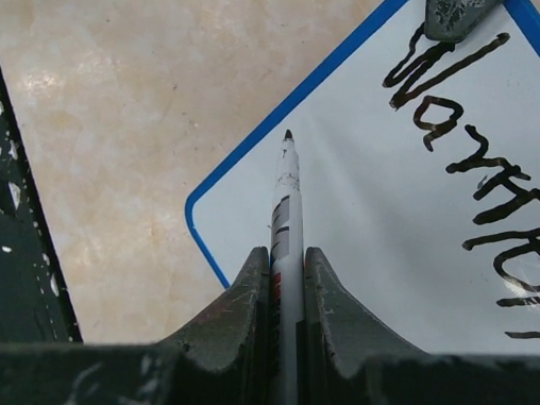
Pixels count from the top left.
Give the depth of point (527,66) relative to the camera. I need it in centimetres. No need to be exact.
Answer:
14 centimetres
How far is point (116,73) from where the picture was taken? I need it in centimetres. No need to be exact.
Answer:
31 centimetres
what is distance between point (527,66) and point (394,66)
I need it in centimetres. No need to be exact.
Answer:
4 centimetres
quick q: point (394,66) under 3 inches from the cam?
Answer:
no
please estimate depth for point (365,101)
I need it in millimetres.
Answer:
174 millimetres
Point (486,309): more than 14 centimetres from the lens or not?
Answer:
yes
